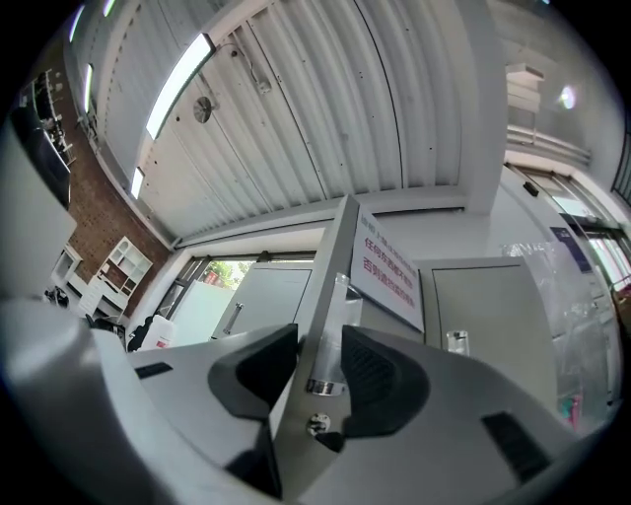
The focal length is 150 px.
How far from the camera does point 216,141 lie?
1.134m

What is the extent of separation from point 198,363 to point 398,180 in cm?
144.6

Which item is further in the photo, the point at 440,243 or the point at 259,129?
the point at 259,129

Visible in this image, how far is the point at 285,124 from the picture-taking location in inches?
37.96

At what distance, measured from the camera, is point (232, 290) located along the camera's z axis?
1692mm

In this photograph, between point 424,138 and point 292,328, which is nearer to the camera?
point 292,328

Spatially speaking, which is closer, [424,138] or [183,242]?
[424,138]

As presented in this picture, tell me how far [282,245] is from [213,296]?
124.5 centimetres

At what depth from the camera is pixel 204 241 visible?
2444 mm

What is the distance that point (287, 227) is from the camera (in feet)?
5.127

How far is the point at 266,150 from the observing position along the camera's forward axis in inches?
46.05

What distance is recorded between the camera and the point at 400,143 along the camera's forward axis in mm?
872

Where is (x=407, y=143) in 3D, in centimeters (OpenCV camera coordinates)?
(65.2, -82.3, 85.7)

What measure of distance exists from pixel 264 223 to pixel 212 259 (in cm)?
181.2

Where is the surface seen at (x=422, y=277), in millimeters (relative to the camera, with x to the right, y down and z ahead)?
(236, 54, 300)

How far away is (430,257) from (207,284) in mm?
2832

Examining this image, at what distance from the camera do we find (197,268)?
2535 millimetres
